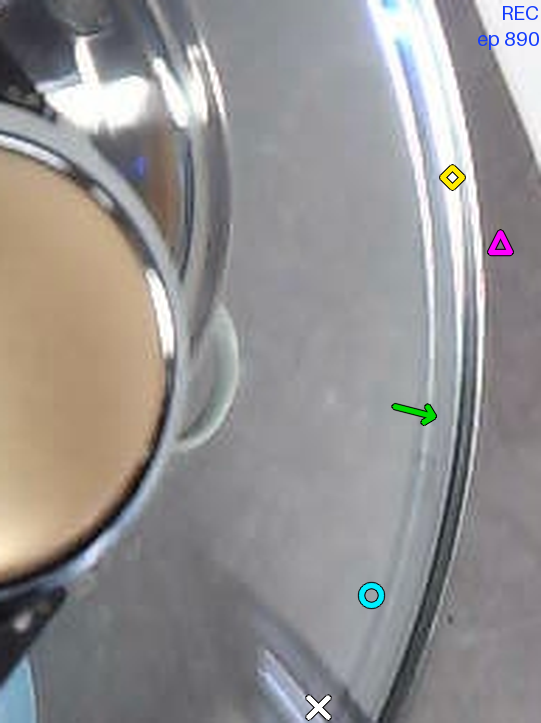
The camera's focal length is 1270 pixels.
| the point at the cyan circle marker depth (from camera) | 21 cm. |
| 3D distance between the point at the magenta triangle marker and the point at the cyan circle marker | 70 cm. |
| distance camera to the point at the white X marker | 21 cm. |
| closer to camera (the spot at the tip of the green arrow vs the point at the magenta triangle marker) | The spot at the tip of the green arrow. |
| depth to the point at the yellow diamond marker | 21 cm. |
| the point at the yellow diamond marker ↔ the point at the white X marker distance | 9 cm. |
